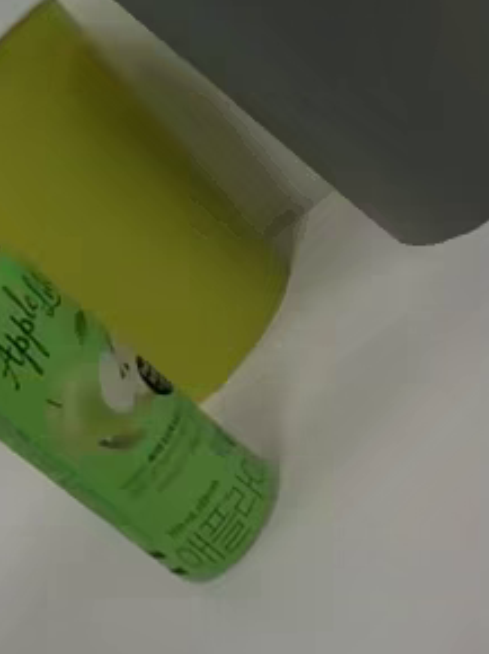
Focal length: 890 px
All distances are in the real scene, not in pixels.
The distance from pixel (253, 610) to pixel (174, 278) is 8.7 inches.
In this image, the depth of pixel (427, 296) is roughly 16.8 inches.
Seen from the camera, of pixel (253, 610) and pixel (127, 165) the further one is pixel (127, 165).
The estimated distance from pixel (440, 560) to pixel (300, 431) is 5.6 inches.
Relative to the camera, pixel (174, 278) sits at a depth of 20.7 inches.
